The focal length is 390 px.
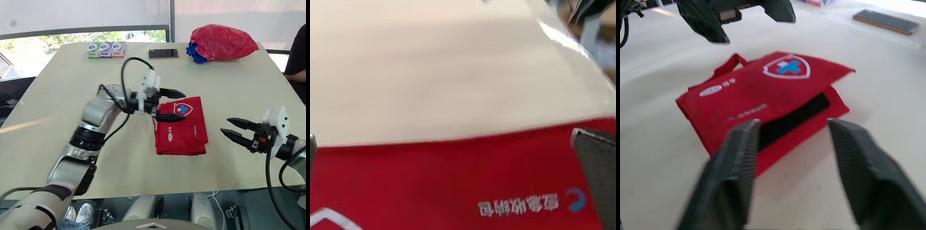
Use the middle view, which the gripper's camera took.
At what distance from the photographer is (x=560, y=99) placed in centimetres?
34.0

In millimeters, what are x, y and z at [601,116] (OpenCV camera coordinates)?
(109, 2, 322)

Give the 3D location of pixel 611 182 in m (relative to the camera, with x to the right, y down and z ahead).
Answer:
(0.033, 0.015, 0.092)

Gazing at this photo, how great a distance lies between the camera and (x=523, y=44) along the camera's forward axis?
0.401 m

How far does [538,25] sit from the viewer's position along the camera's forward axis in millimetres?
434

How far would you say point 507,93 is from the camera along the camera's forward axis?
1.113 ft

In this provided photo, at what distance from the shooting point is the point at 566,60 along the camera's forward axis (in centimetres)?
38.3

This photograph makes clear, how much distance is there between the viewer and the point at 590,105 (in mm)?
335

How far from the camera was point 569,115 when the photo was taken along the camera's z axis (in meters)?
0.324

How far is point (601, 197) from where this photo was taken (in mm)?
97

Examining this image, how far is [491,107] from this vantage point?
0.321 meters
